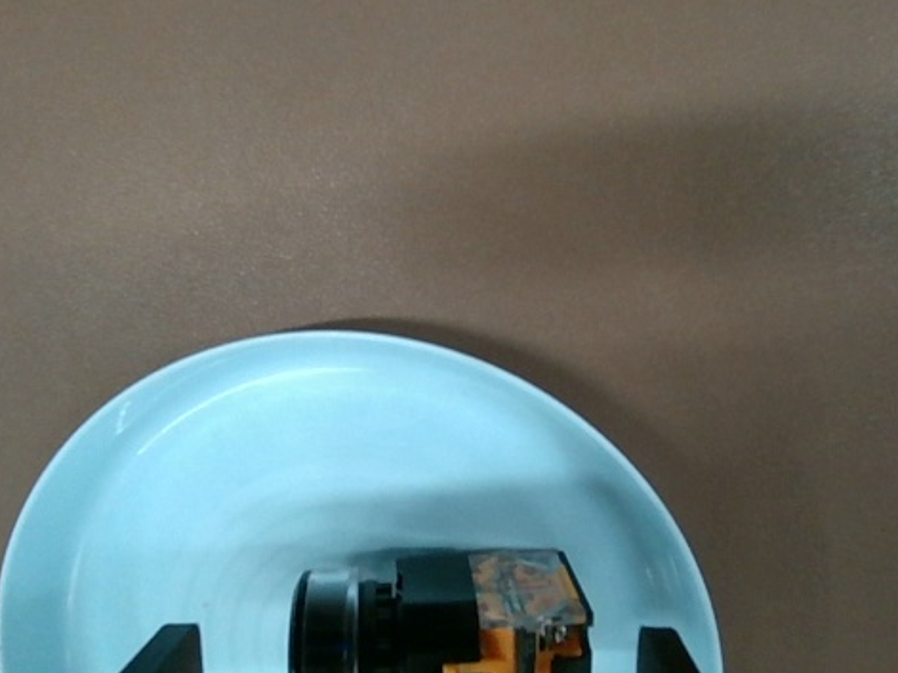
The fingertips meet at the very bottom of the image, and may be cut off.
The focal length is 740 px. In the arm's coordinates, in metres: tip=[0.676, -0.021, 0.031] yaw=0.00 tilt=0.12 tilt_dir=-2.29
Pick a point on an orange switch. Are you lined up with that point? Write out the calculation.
Orange switch: at (447, 656)
Spot straight below the gripper: (419, 667)
Offset right in the image ≈ 0.006 m
Offset up in the image ≈ 0.005 m
Image right, in the arm's axes = (cos(yaw), sin(yaw)) = (cos(0.00), sin(0.00)) = (1.000, 0.000)
Image up, in the arm's axes = (-sin(yaw), cos(yaw)) = (0.000, 1.000)
Move = offset right * image right + offset up * image up = 0.006 * (1.000, 0.000) + 0.005 * (0.000, 1.000) = (0.006, 0.005) m
New position = tip + move = (0.676, -0.021) + (0.006, 0.005) = (0.682, -0.016) m
Distance to move = sqrt(0.006^2 + 0.005^2) = 0.008 m
Lined up (within 0.02 m)? 0.008 < 0.02, so yes
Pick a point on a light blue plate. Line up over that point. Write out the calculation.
Light blue plate: at (138, 475)
Spot straight below the gripper: (419, 667)
Offset right in the image ≈ -0.075 m
Offset up in the image ≈ 0.036 m
Image right, in the arm's axes = (cos(yaw), sin(yaw)) = (cos(0.00), sin(0.00)) = (1.000, 0.000)
Image up, in the arm's axes = (-sin(yaw), cos(yaw)) = (0.000, 1.000)
Move = offset right * image right + offset up * image up = -0.075 * (1.000, 0.000) + 0.036 * (0.000, 1.000) = (-0.075, 0.036) m
New position = tip + move = (0.676, -0.021) + (-0.075, 0.036) = (0.601, 0.015) m
Distance to move = sqrt((-0.075)^2 + 0.036^2) = 0.083 m
Lined up before the move (within 0.02 m)? 0.083 >= 0.02, so no
